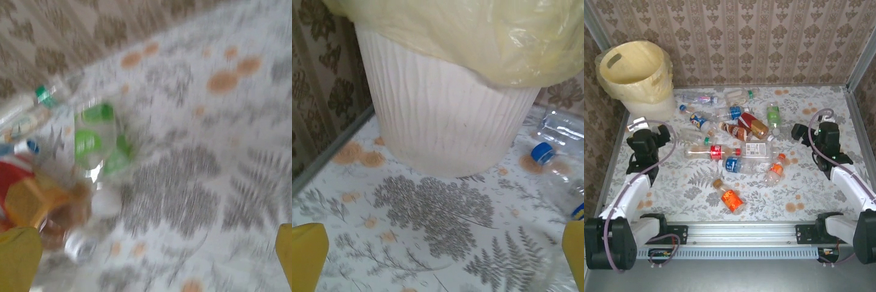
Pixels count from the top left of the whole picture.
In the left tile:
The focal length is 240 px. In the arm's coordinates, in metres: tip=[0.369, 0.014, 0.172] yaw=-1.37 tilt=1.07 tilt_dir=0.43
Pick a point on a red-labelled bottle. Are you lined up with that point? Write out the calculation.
Red-labelled bottle: pixel (8, 182)
Spot straight below the gripper: (223, 272)
Gap right in the image ≈ -0.228 m
Gap up in the image ≈ 0.103 m
Image right, in the arm's axes = (cos(yaw), sin(yaw)) = (cos(-1.37), sin(-1.37)) = (0.199, -0.980)
Image up, in the arm's axes = (-sin(yaw), cos(yaw)) = (0.980, 0.199)
Move = gap right × image right + gap up × image up = -0.228 × (0.199, -0.980) + 0.103 × (0.980, 0.199) = (0.056, 0.244) m
Goal = tip + move = (0.369, 0.014) + (0.056, 0.244) = (0.425, 0.258) m
Distance to move = √(0.056² + 0.244²) = 0.250 m
Lined up (within 0.02 m)? 0.250 ≥ 0.02, so no
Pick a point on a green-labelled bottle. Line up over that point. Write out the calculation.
Green-labelled bottle: pixel (97, 142)
Spot straight below the gripper: (223, 272)
Gap right in the image ≈ -0.111 m
Gap up in the image ≈ 0.134 m
Image right, in the arm's axes = (cos(yaw), sin(yaw)) = (cos(-1.37), sin(-1.37)) = (0.199, -0.980)
Image up, in the arm's axes = (-sin(yaw), cos(yaw)) = (0.980, 0.199)
Move = gap right × image right + gap up × image up = -0.111 × (0.199, -0.980) + 0.134 × (0.980, 0.199) = (0.109, 0.135) m
Goal = tip + move = (0.369, 0.014) + (0.109, 0.135) = (0.478, 0.149) m
Distance to move = √(0.109² + 0.135²) = 0.174 m
Lined up before the move (within 0.02 m)? 0.174 ≥ 0.02, so no
